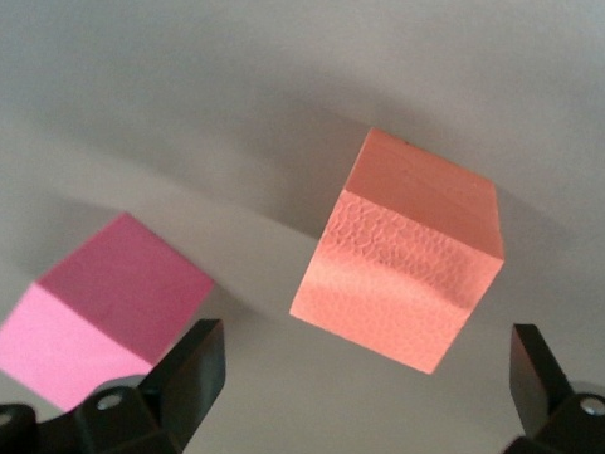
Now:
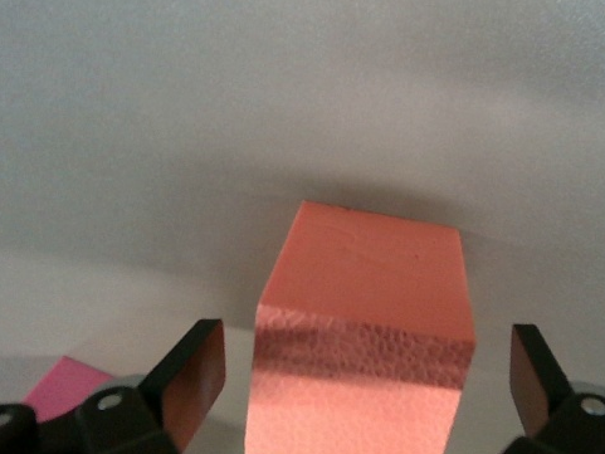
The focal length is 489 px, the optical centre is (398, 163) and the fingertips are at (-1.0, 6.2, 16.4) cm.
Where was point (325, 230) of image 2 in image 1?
[390, 153]
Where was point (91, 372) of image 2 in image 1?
[143, 231]
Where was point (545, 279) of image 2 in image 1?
[553, 244]
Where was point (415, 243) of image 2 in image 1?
[461, 183]
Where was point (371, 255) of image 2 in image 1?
[426, 182]
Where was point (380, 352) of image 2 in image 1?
[426, 251]
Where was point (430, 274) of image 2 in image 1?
[471, 208]
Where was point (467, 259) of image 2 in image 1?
[499, 207]
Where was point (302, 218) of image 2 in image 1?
[371, 139]
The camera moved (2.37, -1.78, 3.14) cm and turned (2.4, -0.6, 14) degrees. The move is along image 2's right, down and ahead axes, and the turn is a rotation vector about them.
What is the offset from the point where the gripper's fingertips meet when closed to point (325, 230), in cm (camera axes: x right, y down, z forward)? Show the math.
Same point in image 1: (390, 153)
Lens distortion: small
Without the rotation = (390, 153) rotated by (-2.4, 0.6, -14) degrees = (395, 175)
Disparity in x = 395 - 325 = 70 px
Pixels from centre = 395 - 398 = -3 px
Depth = (focal length * move right - pixels from centre * move ahead) / disparity = (489 * 2.37 - (-3) * 3.14) / 70 = (1158.93 - (-9.42)) / 70 = 1168.35 / 70 = 16.7 cm
Right of the camera = (x - centre x) * depth / focal length = (325 - 398) * 16.7 / 489 = -2.5 cm
Down from the camera = (y - centre y) * depth / focal length = (230 - 163) * 16.7 / 489 = 2.3 cm
From the fingertips = (right, down, depth) - fingertips = (-2.5, 2.3, 16.7) - (-1.0, 6.2, 16.4) = (-1.5, -3.9, 0.3) cm
Between the fingers? no
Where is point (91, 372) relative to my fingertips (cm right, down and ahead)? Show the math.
Same point in image 1: (143, 231)
Lens distortion: small
Without the rotation = (143, 231) rotated by (-2.4, 0.6, -14) degrees = (174, 311)
Disparity in x = 174 - 91 = 83 px
Pixels from centre = 174 - 398 = -224 px
Depth = (focal length * move right - pixels from centre * move ahead) / disparity = (489 * 2.37 - (-224) * 3.14) / 83 = (1158.93 - (-703.36)) / 83 = 1862.29 / 83 = 22.4 cm
Right of the camera: about -14.3 cm
Down from the camera: about 9.7 cm
From the fingertips = (right, down, depth) - fingertips = (-14.3, 9.7, 22.4) - (-1.0, 6.2, 16.4) = (-13.3, 3.5, 6.0) cm
Between the fingers? no
